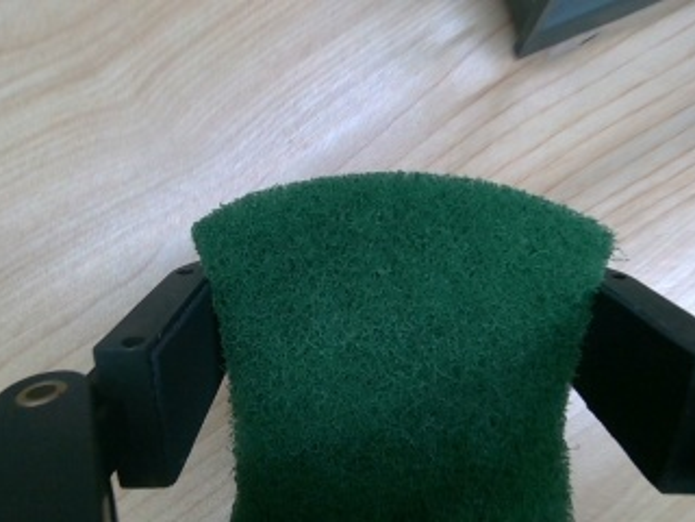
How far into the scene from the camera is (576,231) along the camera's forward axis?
8.2 cm

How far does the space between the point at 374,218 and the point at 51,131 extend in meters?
0.133

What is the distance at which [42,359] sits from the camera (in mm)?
148

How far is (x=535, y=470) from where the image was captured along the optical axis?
8.3cm

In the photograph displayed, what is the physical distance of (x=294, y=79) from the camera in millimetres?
157

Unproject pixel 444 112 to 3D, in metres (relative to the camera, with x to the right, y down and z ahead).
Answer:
(0.032, -0.049, 0.155)

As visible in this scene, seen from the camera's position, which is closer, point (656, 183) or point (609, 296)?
point (609, 296)

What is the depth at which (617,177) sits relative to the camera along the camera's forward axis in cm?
15.2

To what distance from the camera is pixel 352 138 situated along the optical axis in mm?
155

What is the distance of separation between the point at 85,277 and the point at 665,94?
0.199m

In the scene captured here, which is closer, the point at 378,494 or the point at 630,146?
the point at 378,494

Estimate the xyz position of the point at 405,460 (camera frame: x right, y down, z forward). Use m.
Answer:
(0.010, 0.034, 0.080)

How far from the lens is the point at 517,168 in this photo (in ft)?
0.501

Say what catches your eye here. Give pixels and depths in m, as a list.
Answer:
- green sponge (398, 349): 0.078 m

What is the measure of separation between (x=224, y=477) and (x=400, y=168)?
0.367 ft

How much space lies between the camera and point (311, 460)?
0.080 meters

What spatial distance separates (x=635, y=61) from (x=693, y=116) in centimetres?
2.6
